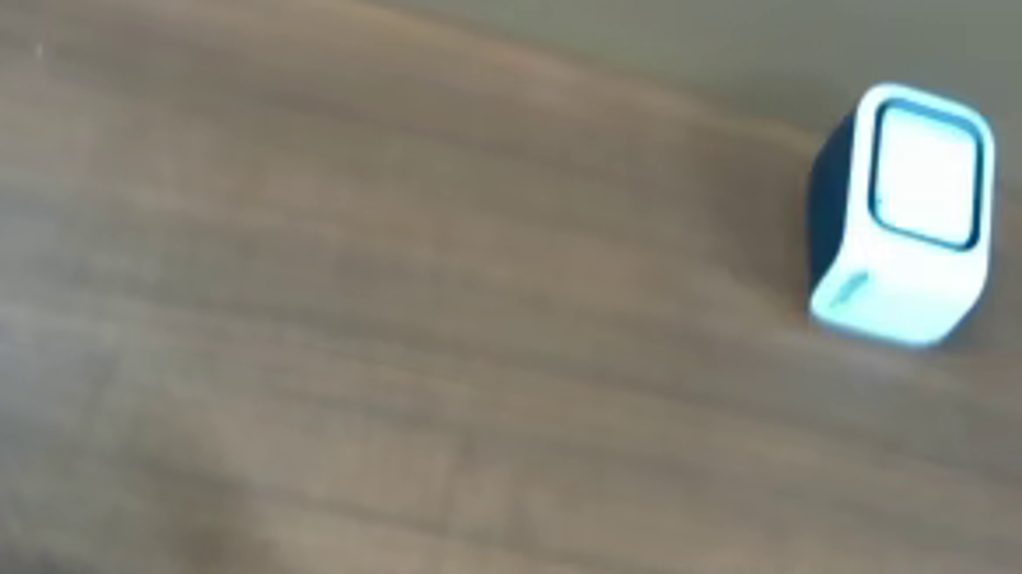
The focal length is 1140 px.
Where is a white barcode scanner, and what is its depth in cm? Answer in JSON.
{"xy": [904, 162], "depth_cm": 63.2}
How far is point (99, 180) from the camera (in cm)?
57.1
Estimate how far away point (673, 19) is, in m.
0.69
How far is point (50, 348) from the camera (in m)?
0.52
